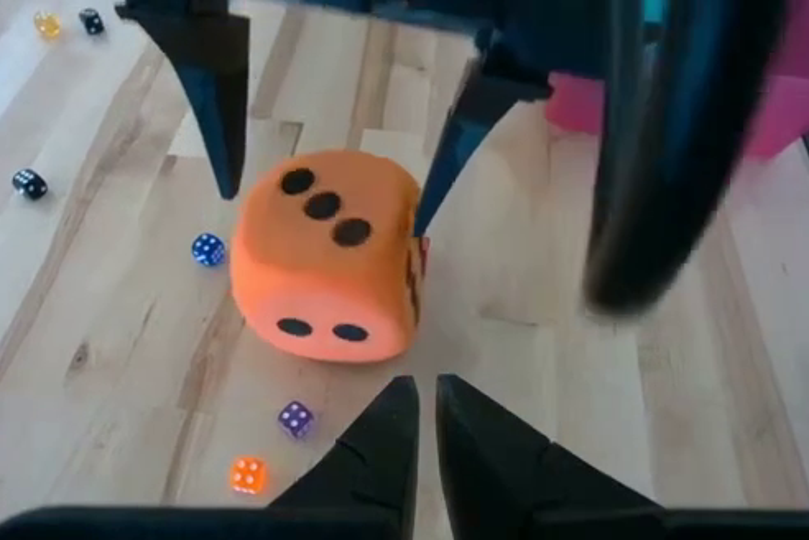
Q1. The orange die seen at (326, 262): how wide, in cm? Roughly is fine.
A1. 8 centimetres

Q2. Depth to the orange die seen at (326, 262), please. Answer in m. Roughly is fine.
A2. 0.22 metres

